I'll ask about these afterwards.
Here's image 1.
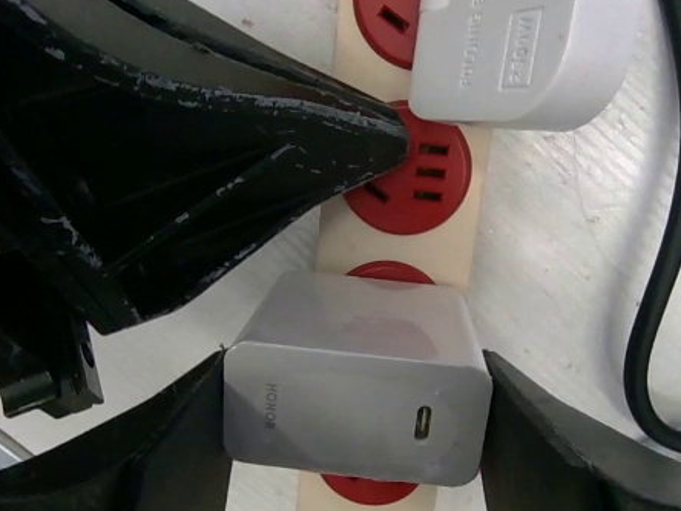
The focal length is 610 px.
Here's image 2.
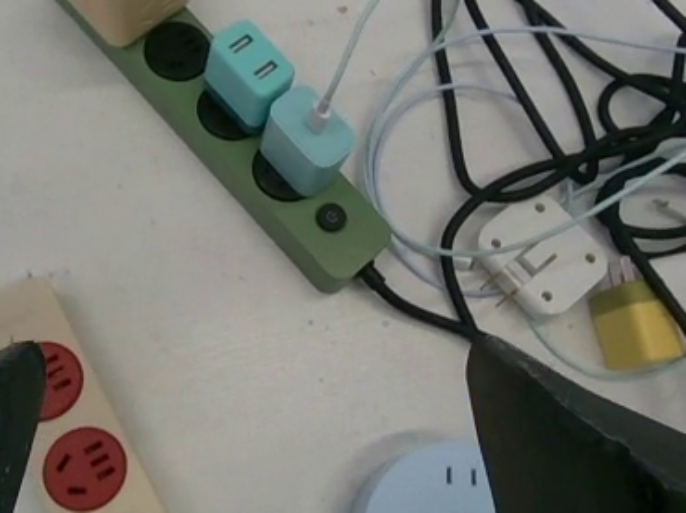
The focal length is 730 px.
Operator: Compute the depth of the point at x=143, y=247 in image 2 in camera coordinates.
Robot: About 15.0 inches
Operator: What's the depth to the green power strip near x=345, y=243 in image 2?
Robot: About 15.0 inches
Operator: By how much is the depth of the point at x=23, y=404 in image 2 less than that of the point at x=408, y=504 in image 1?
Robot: 2.1 inches
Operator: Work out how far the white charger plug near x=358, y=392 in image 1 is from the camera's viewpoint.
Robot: About 4.7 inches
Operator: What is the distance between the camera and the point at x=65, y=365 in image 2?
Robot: About 12.9 inches
